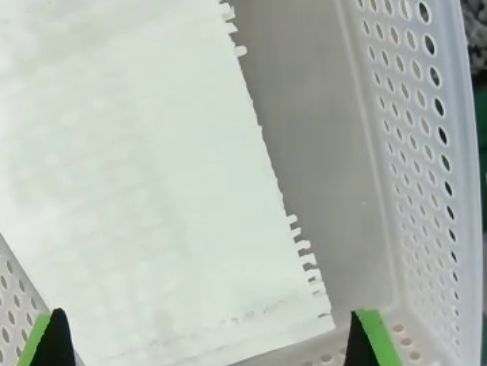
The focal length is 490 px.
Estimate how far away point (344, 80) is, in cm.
22.2
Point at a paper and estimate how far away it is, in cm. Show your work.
Location: (114, 187)
Opposite edges: (2, 234), (256, 118)
Apparent size = √((256 − 2)² + (234 − 118)²) = 279 px
Real size ≈ 13.4 cm
Distance from the camera = focal length × real size ÷ apparent size = 490 × 13.4 ÷ 279 = 23.5 cm
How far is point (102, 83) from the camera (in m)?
0.204
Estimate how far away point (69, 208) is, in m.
0.225
